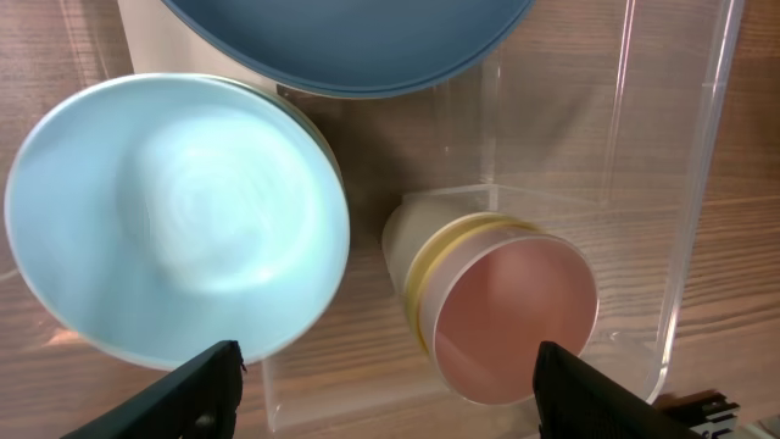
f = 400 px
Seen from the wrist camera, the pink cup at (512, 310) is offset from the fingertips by 5.3 cm to the right.
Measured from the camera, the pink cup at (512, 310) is 17.0 cm away.
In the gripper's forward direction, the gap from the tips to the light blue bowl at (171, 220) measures 11.4 cm.
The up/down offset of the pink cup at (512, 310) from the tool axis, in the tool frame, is 3.8 cm down.
